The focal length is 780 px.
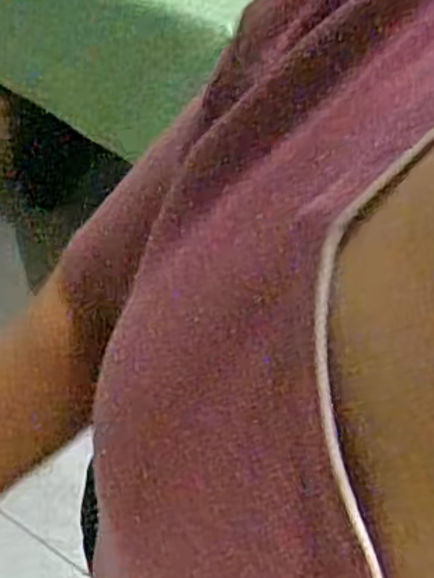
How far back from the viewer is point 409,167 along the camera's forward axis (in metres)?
0.20

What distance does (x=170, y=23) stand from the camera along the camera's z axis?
93.0 cm

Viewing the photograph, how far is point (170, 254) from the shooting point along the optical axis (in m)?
0.26

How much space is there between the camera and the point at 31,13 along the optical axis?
0.97m

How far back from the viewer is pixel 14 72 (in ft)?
3.43

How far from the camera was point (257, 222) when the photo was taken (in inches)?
9.53

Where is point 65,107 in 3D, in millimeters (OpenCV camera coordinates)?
(-217, -261, 1086)

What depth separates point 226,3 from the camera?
2.985ft

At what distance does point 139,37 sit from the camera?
3.200 feet

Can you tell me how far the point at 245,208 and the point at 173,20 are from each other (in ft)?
2.45

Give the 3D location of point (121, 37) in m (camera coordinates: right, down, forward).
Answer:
(-0.121, -0.320, 0.965)

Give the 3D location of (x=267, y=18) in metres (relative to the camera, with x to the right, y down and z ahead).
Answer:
(0.016, -0.086, 0.248)

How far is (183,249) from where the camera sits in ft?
0.83
